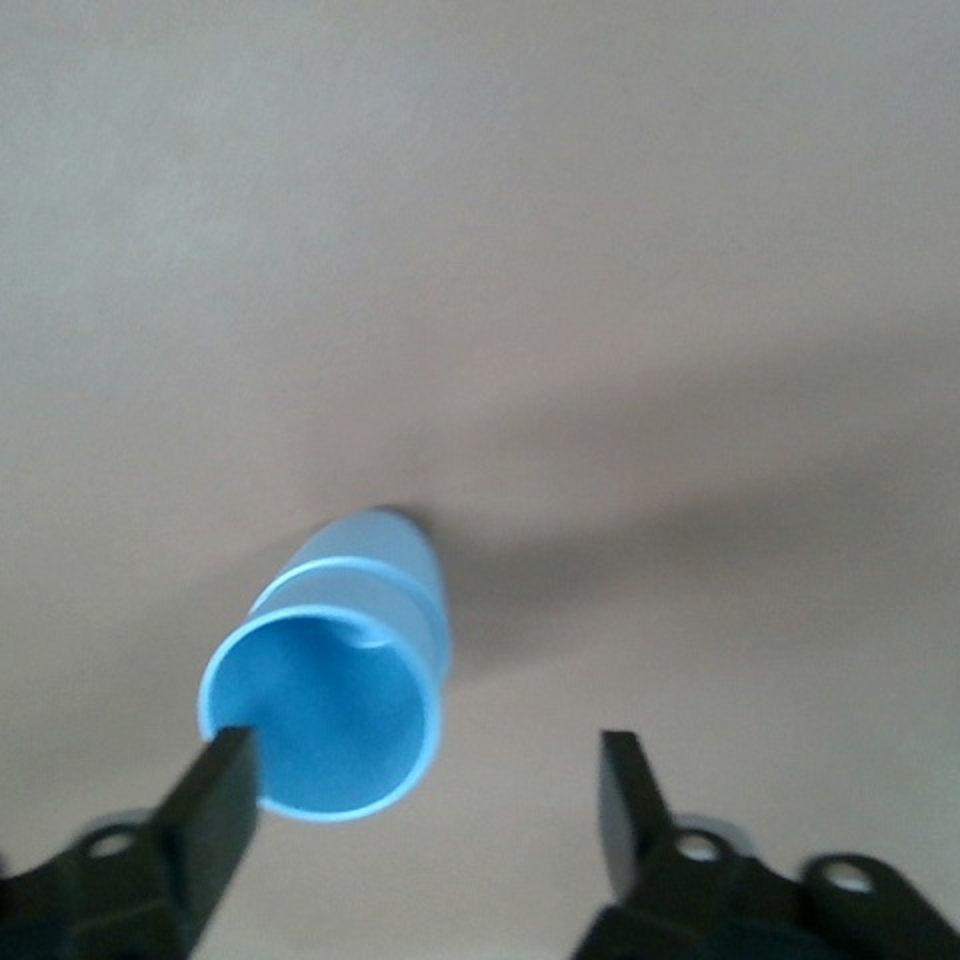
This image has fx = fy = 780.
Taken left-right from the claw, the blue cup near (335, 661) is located six centimetres to the left.
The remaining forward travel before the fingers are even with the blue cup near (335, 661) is eighteen centimetres.
